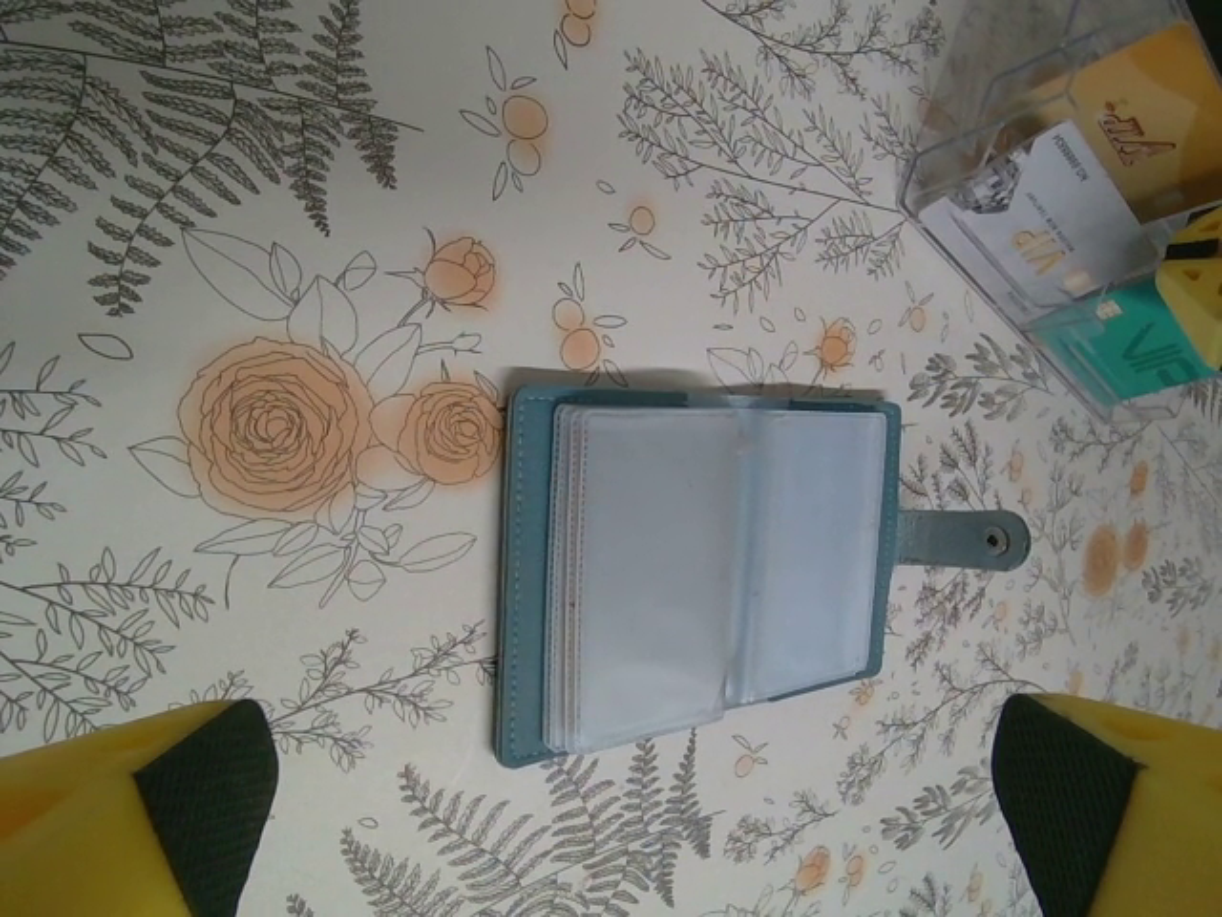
[request] Tell me if the small grey-blue strap would slide into a 0.3 in opening without touching the sides. (yes/no)
[reply] No.
[request] Tell me the actual length of the small grey-blue strap. I need it in inches.
[reply] 1.8 in.
[request] From where the camera stands, is the small grey-blue strap or the wallet closer?
[reply] The wallet.
